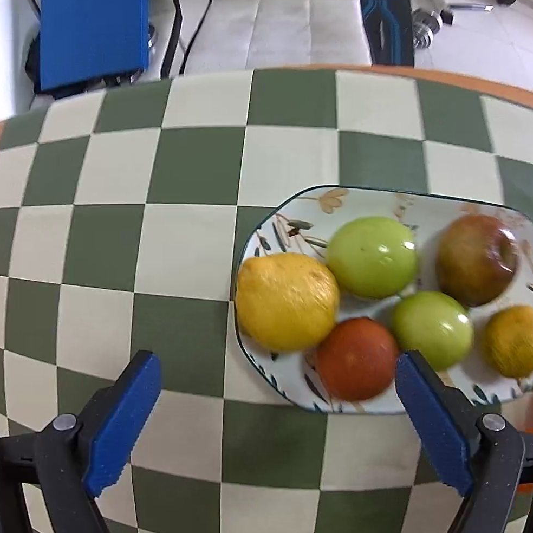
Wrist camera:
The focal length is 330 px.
Question: Would pushing the yellow fruit at (x=287, y=297) away from the green fruit at (x=371, y=255) send it rightward in this image?
Answer: No

Question: When the green fruit at (x=371, y=255) is spotted after the yellow fruit at (x=287, y=297) during a straight side-to-side glance across the photo, toward which side, right or left, is the glance moving?
Answer: Right

